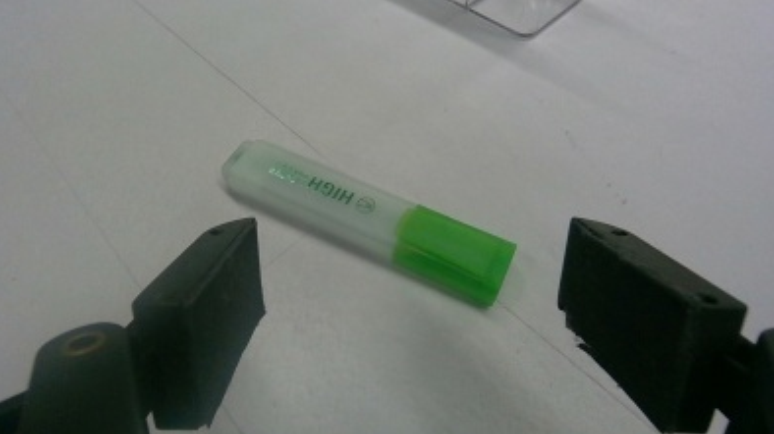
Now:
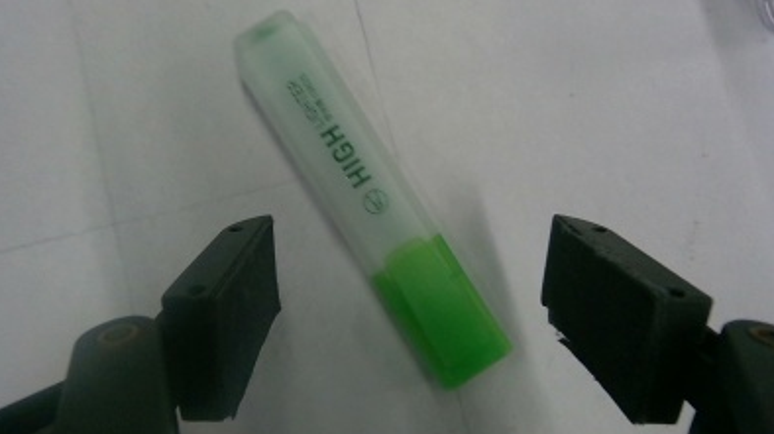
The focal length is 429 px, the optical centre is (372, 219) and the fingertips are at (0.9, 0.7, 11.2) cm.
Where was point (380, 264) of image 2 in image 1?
[391, 239]
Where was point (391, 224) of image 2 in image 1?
[386, 213]
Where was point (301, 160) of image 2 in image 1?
[299, 208]
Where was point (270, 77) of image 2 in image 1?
[255, 173]
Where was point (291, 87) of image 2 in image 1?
[272, 171]
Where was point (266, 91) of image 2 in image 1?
[255, 181]
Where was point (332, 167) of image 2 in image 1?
[324, 200]
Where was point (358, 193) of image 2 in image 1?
[350, 206]
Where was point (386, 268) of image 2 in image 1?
[399, 239]
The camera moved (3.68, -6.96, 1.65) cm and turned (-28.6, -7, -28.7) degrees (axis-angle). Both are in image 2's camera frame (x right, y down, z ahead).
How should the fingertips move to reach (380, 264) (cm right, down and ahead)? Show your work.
Match in image 1: (391, 239)
Lens distortion: small
Without the rotation = (391, 239) rotated by (28.6, 7, 28.7) degrees = (492, 41)
Disparity in y = 41 - 264 = -223 px
Pixels from centre = 41 - 219 = -178 px
Depth = (focal length · move down - pixels from centre · move ahead) / disparity = (429 · (-6.96) - (-178) · 1.65) / (-223) = (-2985.84 - (-293.7)) / (-223) = -2692.14 / (-223) = 12.1 cm
Right of the camera = (x - centre x) · depth / focal length = (380 - 372) · 12.1 / 429 = 0.2 cm
Down from the camera = (y - centre y) · depth / focal length = (264 - 219) · 12.1 / 429 = 1.3 cm
From the fingertips = (right, down, depth) - fingertips = (0.2, 1.3, 12.1) - (0.9, 0.7, 11.2) = (-0.7, 0.6, 0.9) cm
Between the fingers? maybe
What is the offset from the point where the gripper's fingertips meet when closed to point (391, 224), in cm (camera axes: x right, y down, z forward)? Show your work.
Match in image 1: (386, 213)
Lens distortion: small
Without the rotation = (386, 213) rotated by (28.6, 7, 28.7) degrees = (504, 10)
Disparity in y = 10 - 224 = -214 px
Pixels from centre = 10 - 219 = -209 px
Depth = (focal length · move down - pixels from centre · move ahead) / disparity = (429 · (-6.96) - (-209) · 1.65) / (-214) = (-2985.84 - (-344.85)) / (-214) = -2640.99 / (-214) = 12.3 cm
Right of the camera = (x - centre x) · depth / focal length = (391 - 372) · 12.3 / 429 = 0.5 cm
Down from the camera = (y - centre y) · depth / focal length = (224 - 219) · 12.3 / 429 = 0.1 cm
From the fingertips = (right, down, depth) - fingertips = (0.5, 0.1, 12.3) - (0.9, 0.7, 11.2) = (-0.4, -0.6, 1.1) cm
Between the fingers? maybe
